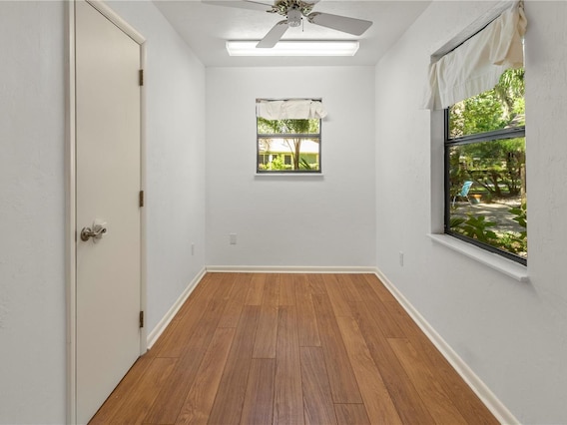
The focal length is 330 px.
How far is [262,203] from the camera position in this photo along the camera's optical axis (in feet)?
14.0

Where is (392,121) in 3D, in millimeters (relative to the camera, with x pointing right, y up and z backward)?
(1170, 977, -3525)

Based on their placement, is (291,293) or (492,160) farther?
(291,293)

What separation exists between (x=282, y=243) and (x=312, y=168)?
107 centimetres

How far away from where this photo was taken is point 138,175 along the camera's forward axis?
7.41ft

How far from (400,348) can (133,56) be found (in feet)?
8.90

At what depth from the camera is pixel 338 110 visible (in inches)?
165

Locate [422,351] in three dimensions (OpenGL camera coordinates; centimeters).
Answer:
(98, -98, -233)

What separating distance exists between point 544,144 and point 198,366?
2.25 metres

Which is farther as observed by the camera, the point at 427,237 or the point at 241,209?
the point at 241,209

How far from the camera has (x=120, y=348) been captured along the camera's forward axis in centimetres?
202

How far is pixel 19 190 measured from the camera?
1.28 m

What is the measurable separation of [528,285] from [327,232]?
2.83m

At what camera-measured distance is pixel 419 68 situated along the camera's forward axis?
2.80m

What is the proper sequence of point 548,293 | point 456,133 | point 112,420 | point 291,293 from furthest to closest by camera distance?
point 291,293 → point 456,133 → point 112,420 → point 548,293

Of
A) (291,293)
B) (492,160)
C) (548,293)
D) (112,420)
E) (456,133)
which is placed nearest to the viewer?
(548,293)

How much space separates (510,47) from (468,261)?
1177mm

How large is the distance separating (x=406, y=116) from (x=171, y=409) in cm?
295

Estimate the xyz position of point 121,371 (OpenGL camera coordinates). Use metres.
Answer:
(-0.99, -0.97, -2.02)

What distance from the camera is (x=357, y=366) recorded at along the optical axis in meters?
2.14

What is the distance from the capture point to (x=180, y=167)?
3218 mm

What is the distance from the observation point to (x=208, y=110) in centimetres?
423
